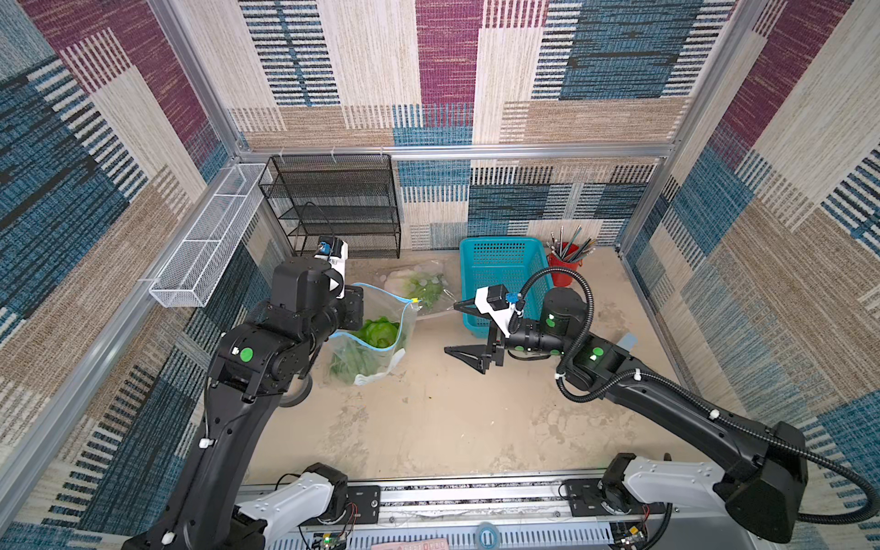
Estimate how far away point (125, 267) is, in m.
0.622
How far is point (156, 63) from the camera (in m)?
0.697
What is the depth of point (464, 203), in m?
1.124
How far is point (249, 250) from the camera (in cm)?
102.1
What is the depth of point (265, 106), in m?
0.864
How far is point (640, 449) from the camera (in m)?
0.830
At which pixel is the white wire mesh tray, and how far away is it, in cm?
(222, 222), 82.9 cm
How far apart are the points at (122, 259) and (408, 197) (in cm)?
70.5
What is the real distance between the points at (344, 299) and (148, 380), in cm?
46.1
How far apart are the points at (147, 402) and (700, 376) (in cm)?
126.4
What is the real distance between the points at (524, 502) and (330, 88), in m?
1.053
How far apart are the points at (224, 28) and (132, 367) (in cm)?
71.0
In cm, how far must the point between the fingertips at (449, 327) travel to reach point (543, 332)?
16.5
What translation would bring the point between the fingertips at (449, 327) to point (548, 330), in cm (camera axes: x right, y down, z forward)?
15.2, -0.7, -8.5
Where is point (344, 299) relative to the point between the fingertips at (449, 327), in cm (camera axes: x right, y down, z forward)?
-16.5, -5.5, -8.5
